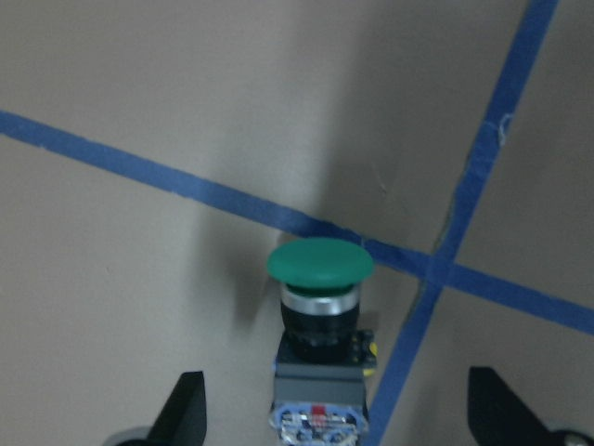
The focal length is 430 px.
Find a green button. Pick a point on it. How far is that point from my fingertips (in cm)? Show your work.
Where the fingertips would meet: pixel (332, 379), depth ≈ 16.0 cm
Green button: pixel (316, 264), depth ≈ 14.9 cm
Forward = object depth - fingertip depth = 14.9 - 16.0 = -1.1 cm
Right of the fingertips ≈ -0.6 cm
Down from the fingertips ≈ -4.4 cm
Distance = √(forward² + right² + down²) = √((-1.1)² + (-0.6)² + (-4.4)²) = 4.6 cm
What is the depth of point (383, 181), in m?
0.17
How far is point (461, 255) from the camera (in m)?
0.17
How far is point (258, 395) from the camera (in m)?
0.20
